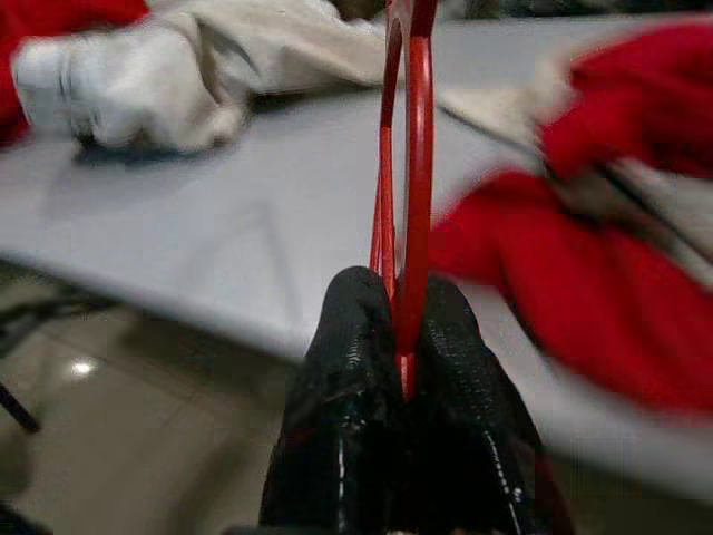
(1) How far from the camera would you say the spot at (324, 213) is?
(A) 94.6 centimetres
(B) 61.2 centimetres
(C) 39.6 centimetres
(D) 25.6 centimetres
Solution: (D) 25.6 centimetres
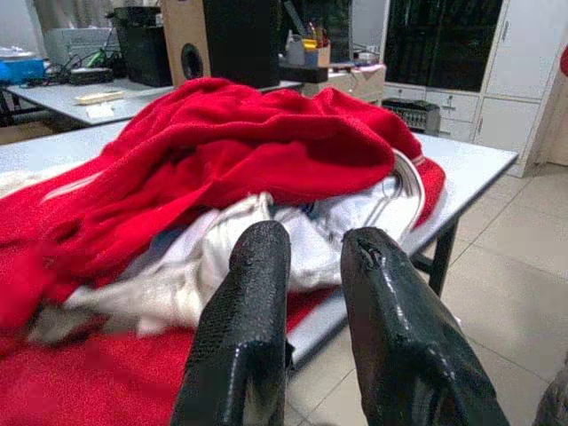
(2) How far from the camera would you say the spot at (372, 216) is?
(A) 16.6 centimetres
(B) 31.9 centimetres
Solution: (B) 31.9 centimetres
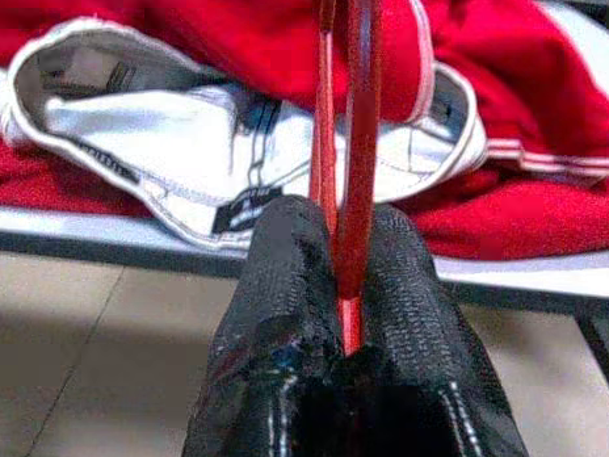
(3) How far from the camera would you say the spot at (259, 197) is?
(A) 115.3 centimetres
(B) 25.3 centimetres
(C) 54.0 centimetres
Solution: (B) 25.3 centimetres
